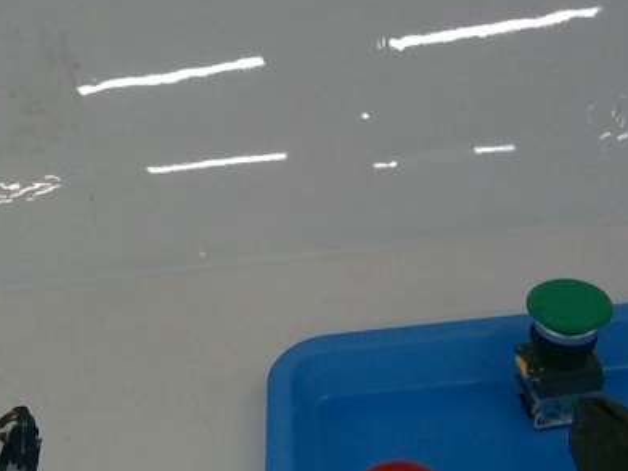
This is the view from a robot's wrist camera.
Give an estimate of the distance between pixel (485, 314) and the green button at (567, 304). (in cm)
about 12.4 centimeters
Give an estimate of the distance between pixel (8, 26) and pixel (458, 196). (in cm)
about 38.9 centimeters
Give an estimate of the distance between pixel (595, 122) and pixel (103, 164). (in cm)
about 39.4 centimeters
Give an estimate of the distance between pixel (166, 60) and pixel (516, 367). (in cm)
about 35.2 centimeters
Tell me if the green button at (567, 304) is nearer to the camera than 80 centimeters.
yes
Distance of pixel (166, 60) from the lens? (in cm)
about 51.8 centimeters
